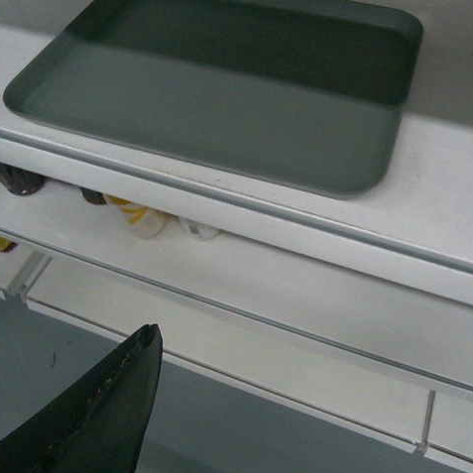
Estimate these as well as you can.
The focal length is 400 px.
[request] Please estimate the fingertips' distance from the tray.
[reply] about 336mm
